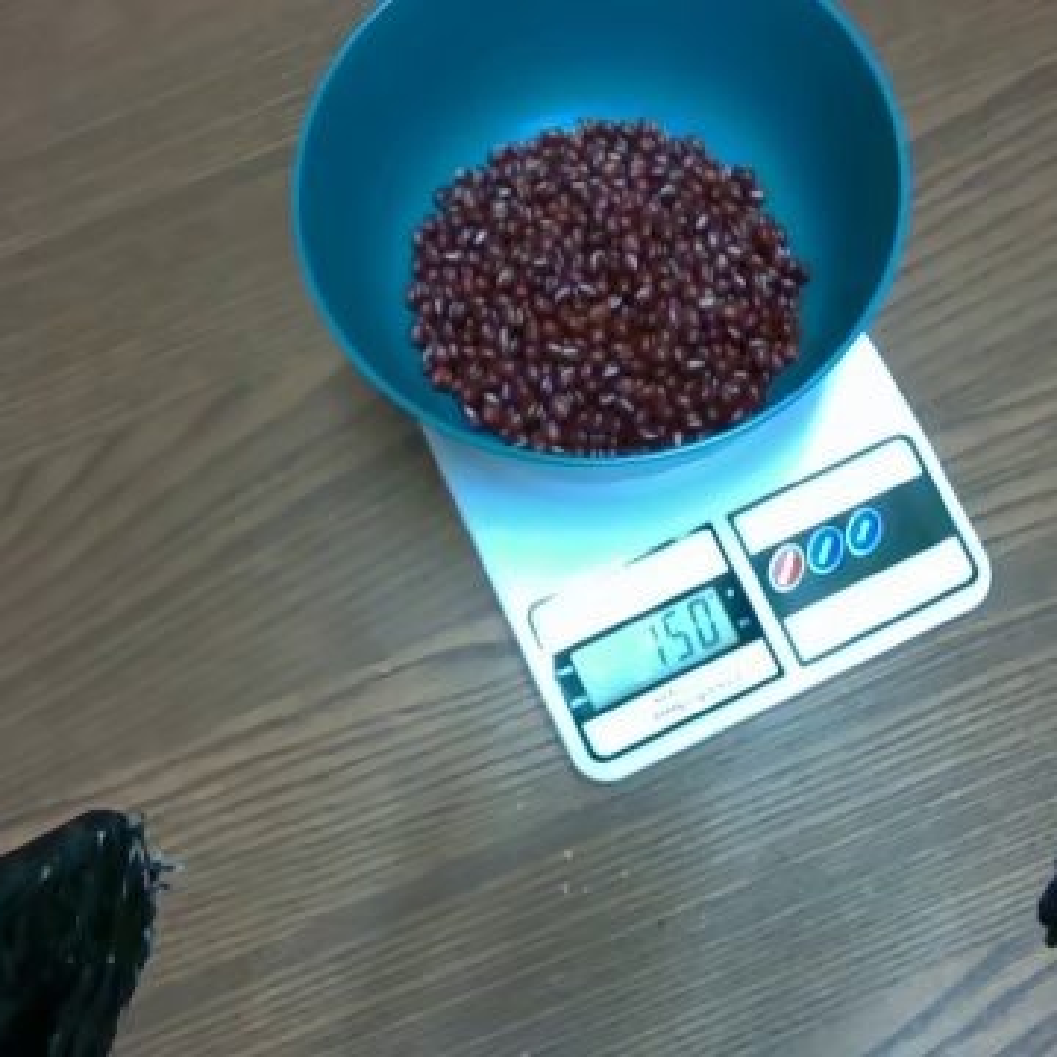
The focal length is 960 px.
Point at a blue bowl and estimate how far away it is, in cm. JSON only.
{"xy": [597, 218], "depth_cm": 31.1}
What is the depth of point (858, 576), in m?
0.32
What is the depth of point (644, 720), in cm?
30.8
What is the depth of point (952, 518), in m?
0.32
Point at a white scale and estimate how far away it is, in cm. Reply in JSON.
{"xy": [758, 588], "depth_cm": 31.4}
